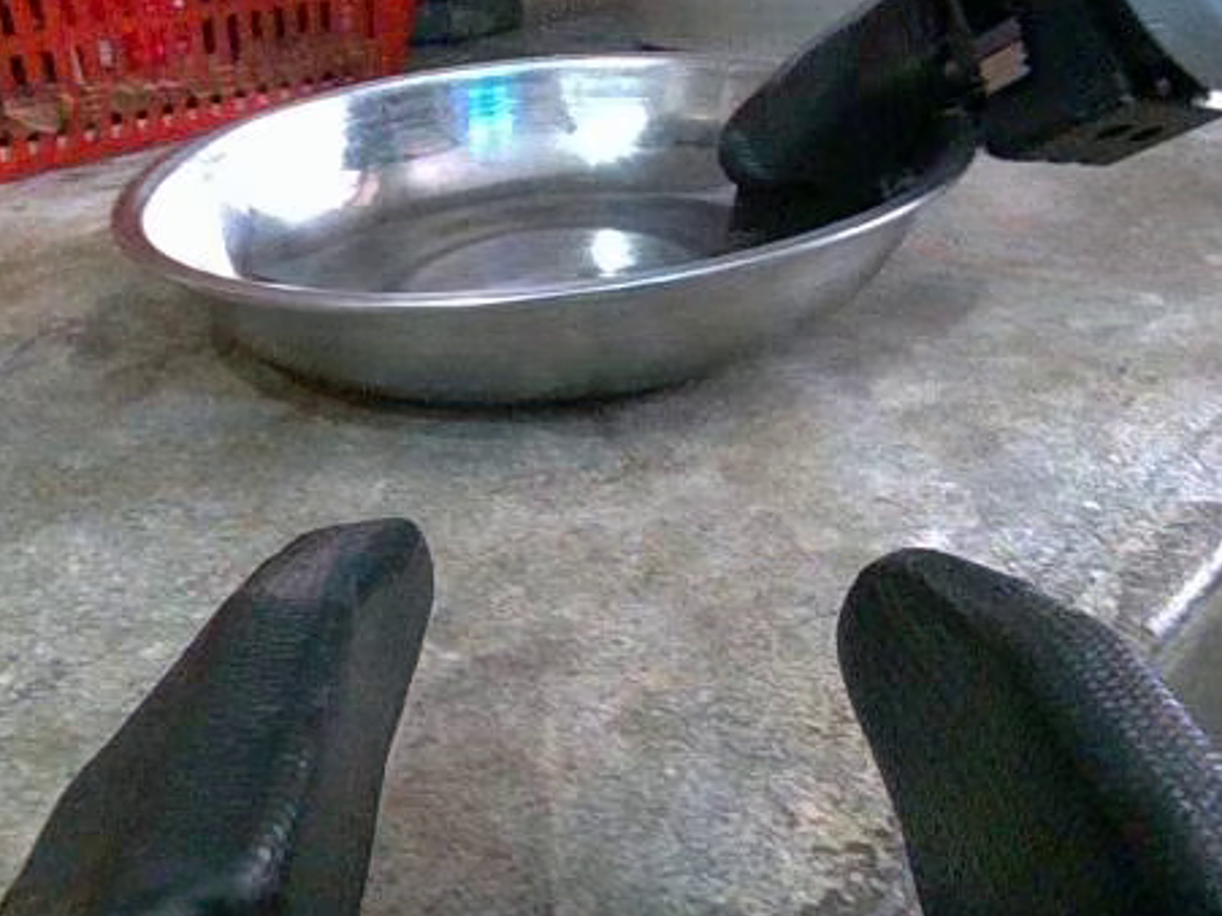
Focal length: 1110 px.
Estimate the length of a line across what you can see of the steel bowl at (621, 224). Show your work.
Actual span ≈ 13.3 cm
Edge pixels: (133, 257), (922, 204)
Span in pixels = √((922 − 133)² + (257 − 204)²) = 791 px
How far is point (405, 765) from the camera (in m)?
0.120
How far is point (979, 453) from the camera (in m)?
0.171
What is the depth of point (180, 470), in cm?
18.1
